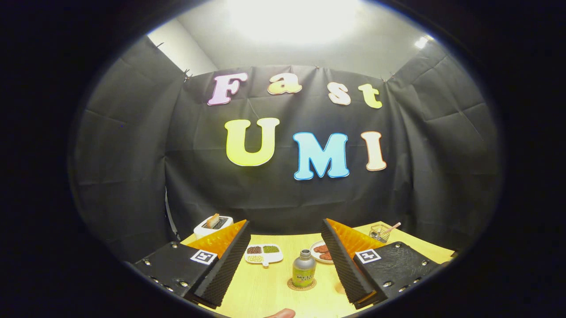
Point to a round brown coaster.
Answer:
[309,287]

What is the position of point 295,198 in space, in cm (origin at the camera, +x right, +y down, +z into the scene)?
(4.0, 20.7, 74.2)

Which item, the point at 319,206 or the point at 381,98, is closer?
the point at 319,206

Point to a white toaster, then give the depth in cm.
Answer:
(213, 225), 46.7 cm

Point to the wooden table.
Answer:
[265, 291]

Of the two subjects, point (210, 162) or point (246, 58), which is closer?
point (210, 162)

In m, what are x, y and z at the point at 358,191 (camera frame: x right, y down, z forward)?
(0.419, 0.180, 0.775)

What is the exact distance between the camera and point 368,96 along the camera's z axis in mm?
880

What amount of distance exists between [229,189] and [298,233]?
1.549 feet

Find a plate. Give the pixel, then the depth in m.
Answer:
(321, 252), 0.419 m

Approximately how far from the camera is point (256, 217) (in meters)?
0.717

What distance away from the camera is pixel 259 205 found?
724mm

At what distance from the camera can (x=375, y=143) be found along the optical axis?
2.708 feet

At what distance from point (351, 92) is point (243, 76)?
0.802 m

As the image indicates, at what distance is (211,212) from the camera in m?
0.706

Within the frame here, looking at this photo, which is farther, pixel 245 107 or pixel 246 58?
pixel 246 58

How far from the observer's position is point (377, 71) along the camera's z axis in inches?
41.12

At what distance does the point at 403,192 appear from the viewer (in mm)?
785

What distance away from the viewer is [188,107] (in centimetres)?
76.2

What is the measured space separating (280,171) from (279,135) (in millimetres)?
223

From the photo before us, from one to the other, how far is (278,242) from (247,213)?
0.271 meters

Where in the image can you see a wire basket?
[380,232]
